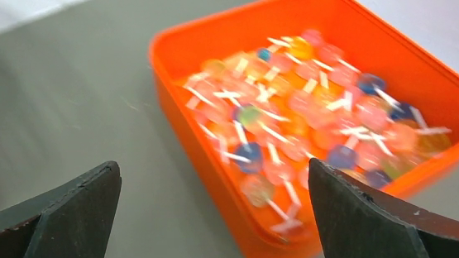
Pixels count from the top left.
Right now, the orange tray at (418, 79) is 201 mm from the gripper tips.
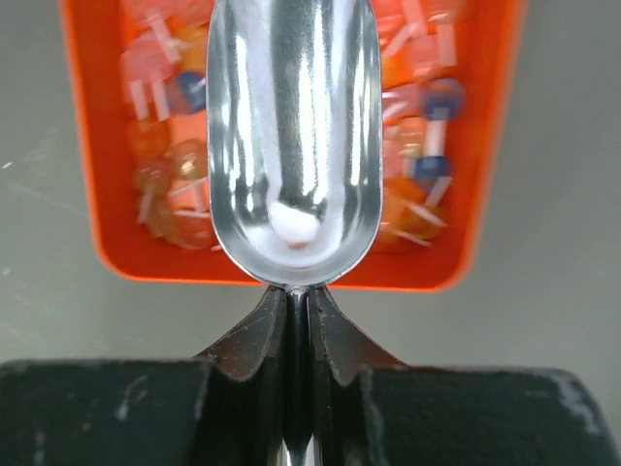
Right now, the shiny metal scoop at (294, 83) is 75 mm from the gripper tips.
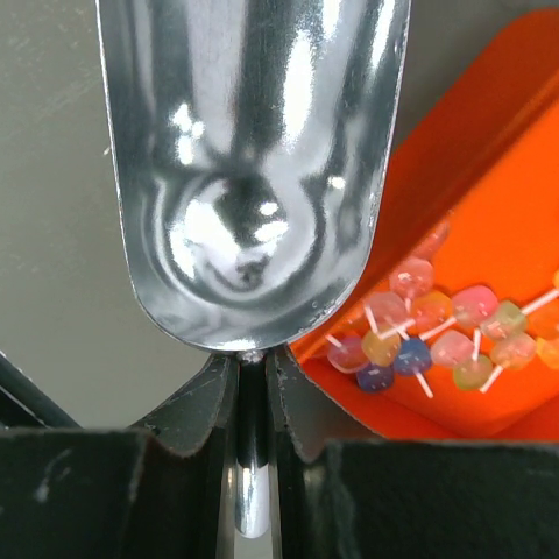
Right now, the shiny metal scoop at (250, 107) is 74 mm from the gripper tips.
